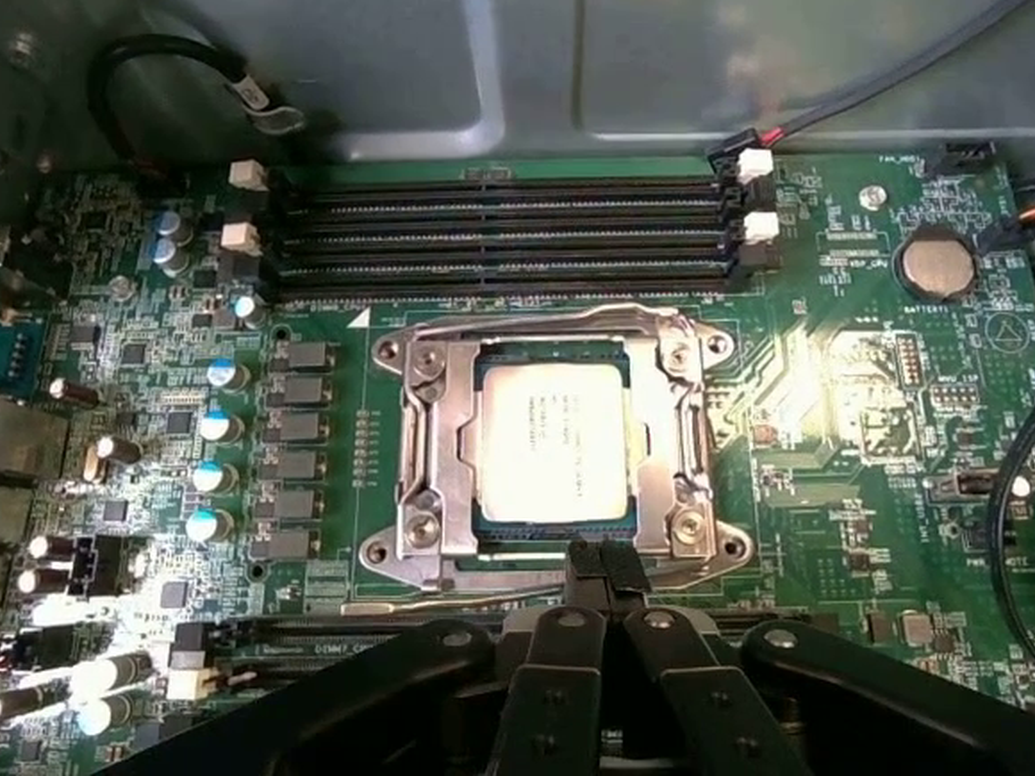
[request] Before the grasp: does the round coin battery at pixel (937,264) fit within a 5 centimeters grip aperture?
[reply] yes
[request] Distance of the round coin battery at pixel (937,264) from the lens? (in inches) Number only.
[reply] 8.1
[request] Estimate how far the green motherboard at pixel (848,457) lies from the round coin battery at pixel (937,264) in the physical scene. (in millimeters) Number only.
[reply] 64
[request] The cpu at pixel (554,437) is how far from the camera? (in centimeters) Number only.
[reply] 19.0
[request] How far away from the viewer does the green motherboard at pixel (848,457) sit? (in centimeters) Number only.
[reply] 19.4
